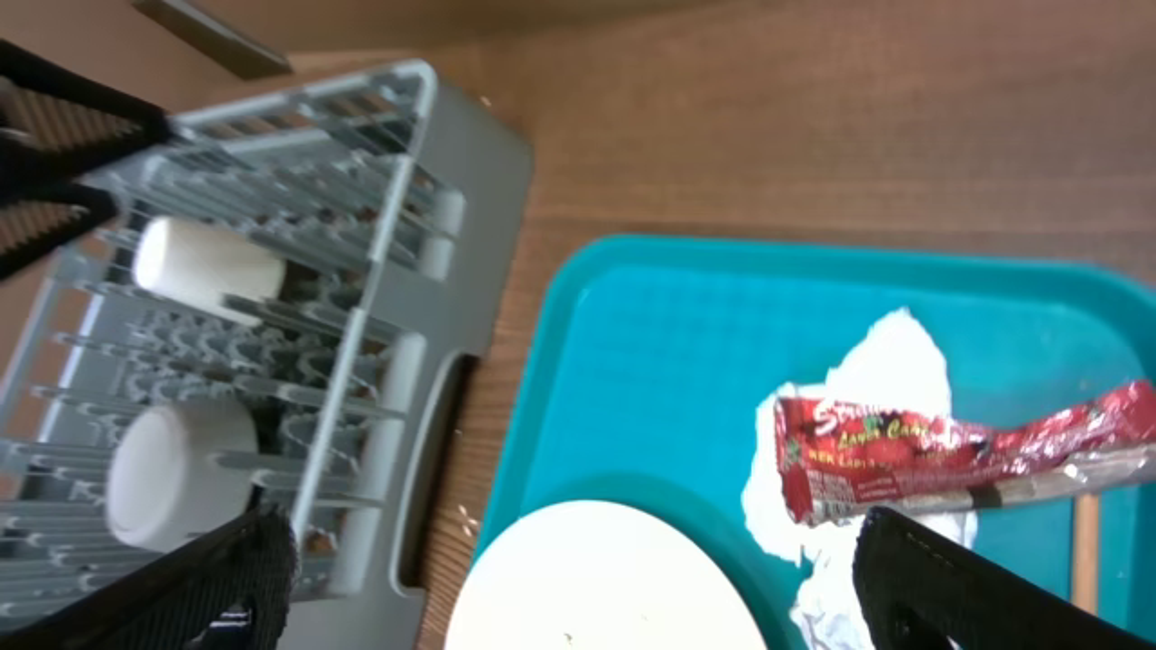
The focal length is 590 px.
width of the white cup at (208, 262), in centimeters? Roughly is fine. approximately 6cm
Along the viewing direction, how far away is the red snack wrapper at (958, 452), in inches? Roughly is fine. approximately 9in
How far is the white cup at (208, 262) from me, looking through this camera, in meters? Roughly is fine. approximately 0.43m
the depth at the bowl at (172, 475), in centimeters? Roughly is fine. approximately 38cm
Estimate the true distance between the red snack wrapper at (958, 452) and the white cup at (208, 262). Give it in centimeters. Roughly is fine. approximately 47cm
